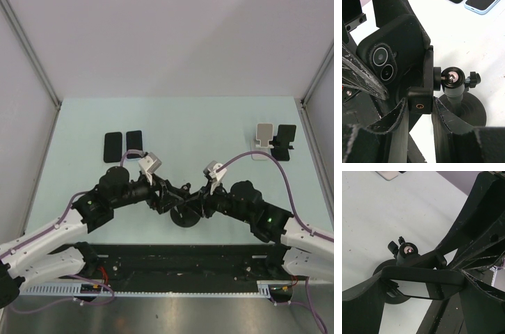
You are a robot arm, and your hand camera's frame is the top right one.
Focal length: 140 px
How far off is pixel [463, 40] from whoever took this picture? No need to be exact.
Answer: 38 cm.
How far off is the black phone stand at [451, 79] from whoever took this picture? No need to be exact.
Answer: 16 cm.
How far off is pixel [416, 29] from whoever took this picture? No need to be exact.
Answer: 14 cm.
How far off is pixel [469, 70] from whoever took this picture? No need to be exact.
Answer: 34 cm.
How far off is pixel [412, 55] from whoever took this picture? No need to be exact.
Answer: 15 cm.
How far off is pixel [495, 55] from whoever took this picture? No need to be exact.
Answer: 34 cm.
